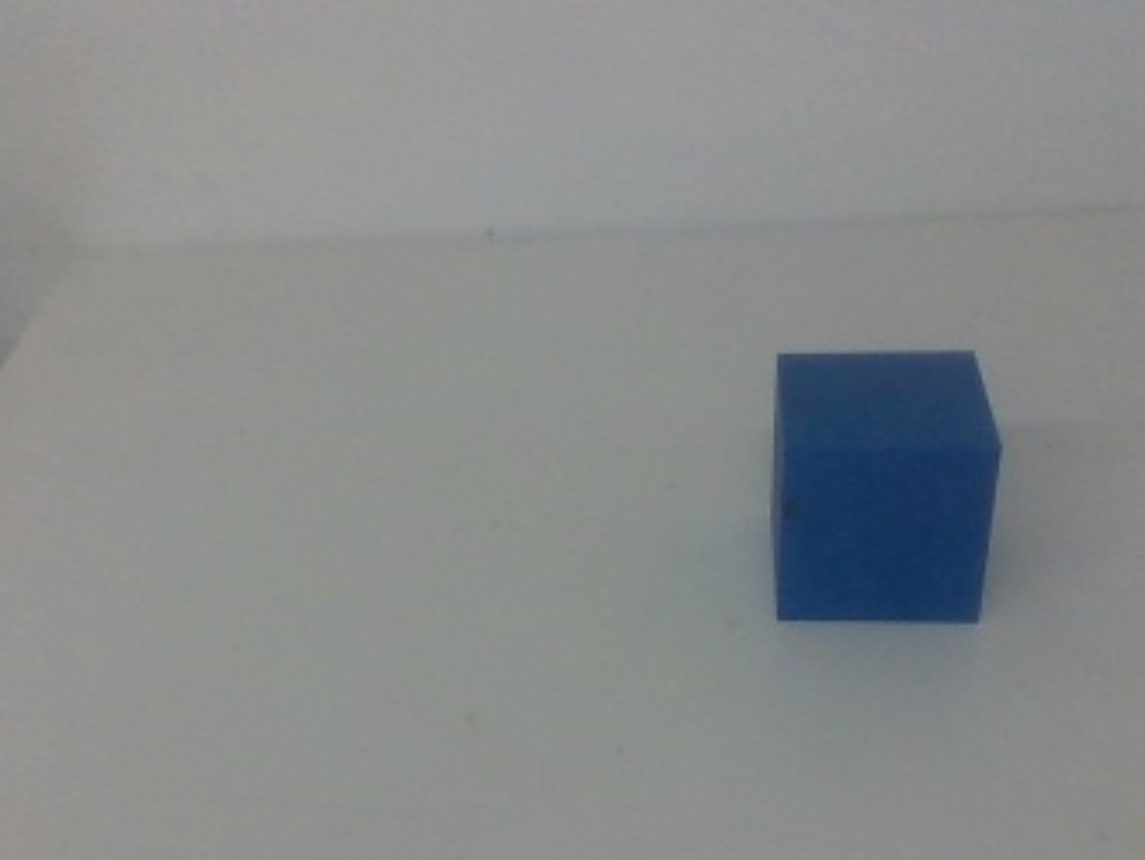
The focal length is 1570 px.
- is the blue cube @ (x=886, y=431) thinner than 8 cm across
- yes
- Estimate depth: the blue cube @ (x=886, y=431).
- Somewhere near 13.9 in.
